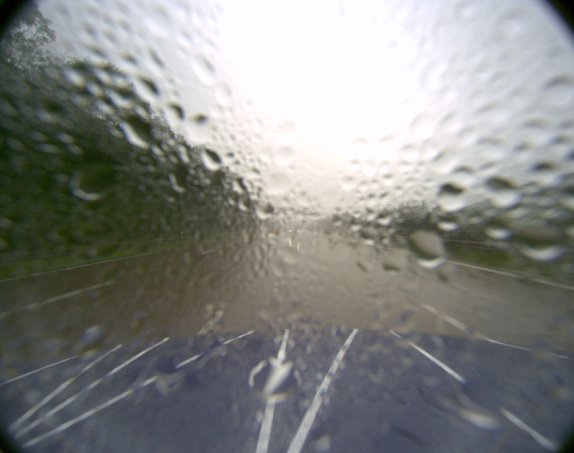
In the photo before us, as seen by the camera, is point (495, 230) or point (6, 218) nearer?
point (6, 218)

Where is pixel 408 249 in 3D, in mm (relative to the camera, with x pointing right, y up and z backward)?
(7447, -1300, -12471)

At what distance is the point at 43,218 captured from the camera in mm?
13194

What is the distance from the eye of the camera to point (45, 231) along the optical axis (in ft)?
40.0

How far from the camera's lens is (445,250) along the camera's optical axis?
10029mm

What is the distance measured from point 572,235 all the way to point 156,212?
49131 mm

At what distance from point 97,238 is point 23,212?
4.25m

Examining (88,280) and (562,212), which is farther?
(562,212)

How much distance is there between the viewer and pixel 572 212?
22.9 m

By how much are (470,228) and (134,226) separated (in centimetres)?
5063

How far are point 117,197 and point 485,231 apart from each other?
52552 mm

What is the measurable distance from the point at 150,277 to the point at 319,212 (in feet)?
200

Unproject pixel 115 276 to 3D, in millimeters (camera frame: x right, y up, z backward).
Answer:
(-6371, -1768, -7446)

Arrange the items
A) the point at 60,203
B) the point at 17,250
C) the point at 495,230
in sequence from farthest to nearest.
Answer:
the point at 495,230 > the point at 60,203 > the point at 17,250

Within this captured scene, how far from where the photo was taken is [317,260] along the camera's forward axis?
33.3 ft

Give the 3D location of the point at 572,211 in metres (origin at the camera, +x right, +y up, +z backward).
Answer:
(32.25, 1.96, -22.89)

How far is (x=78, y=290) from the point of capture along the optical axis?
5746mm

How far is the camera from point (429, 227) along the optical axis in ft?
161

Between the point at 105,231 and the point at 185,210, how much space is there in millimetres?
19086

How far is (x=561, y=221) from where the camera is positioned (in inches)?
926

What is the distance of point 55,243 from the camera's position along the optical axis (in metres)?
12.5

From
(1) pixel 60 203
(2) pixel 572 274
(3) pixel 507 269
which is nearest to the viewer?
(2) pixel 572 274

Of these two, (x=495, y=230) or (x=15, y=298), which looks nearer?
(x=15, y=298)
